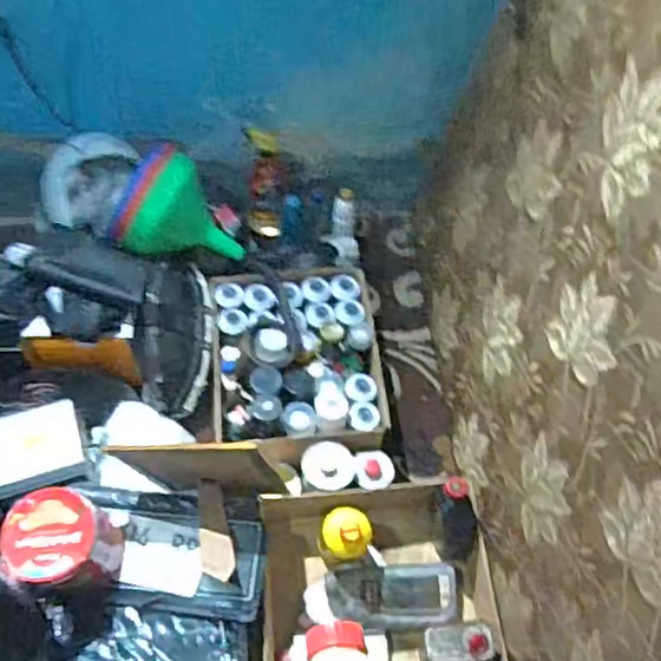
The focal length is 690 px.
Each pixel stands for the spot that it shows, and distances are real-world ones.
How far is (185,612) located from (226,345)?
0.565 meters

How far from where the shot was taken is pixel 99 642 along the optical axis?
1.141 m

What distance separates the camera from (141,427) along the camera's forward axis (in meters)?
1.466

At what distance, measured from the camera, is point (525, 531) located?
1.148m

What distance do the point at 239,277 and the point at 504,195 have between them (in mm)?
603

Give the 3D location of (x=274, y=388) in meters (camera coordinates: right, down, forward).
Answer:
(-0.112, 0.117, 1.372)

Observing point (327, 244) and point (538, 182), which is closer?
point (538, 182)

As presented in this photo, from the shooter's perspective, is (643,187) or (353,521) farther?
(353,521)

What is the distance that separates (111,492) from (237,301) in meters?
0.497

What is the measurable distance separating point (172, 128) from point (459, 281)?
0.805 metres

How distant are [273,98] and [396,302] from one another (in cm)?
55.2

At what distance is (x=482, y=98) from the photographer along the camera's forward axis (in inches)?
51.94

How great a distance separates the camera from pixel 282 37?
61.55 inches

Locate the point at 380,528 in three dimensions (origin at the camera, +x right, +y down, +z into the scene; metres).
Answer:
(0.104, 0.414, 1.436)

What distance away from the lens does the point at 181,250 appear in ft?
4.859

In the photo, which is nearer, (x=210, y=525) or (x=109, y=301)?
(x=210, y=525)

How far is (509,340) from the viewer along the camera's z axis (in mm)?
1198

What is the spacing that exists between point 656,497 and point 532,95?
65.0 cm

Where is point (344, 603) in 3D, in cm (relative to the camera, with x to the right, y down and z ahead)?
(2.5, 51.5, 128.4)

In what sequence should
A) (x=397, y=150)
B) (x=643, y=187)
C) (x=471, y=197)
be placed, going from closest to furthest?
(x=643, y=187)
(x=471, y=197)
(x=397, y=150)

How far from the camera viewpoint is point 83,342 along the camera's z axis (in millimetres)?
1407

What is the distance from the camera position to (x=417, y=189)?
1.564m

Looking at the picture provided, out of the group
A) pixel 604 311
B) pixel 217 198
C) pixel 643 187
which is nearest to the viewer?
pixel 643 187
